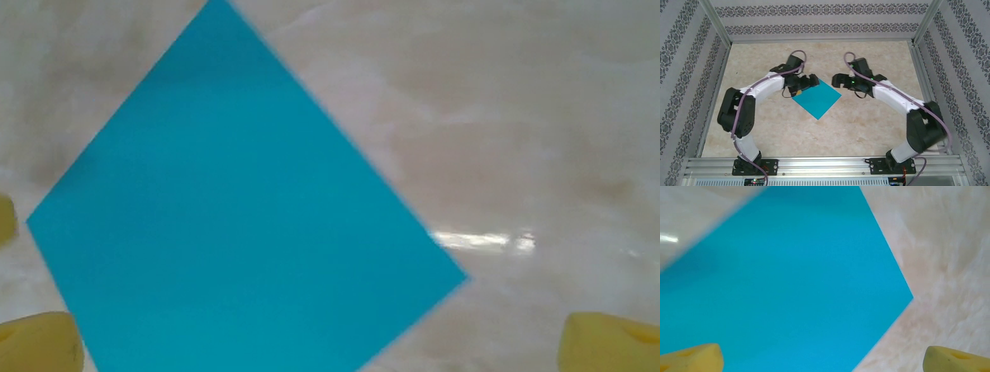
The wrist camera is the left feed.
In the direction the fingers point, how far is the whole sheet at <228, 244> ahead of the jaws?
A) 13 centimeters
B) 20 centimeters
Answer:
A) 13 centimeters
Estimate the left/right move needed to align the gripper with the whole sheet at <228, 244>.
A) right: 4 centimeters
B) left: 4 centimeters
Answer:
B) left: 4 centimeters
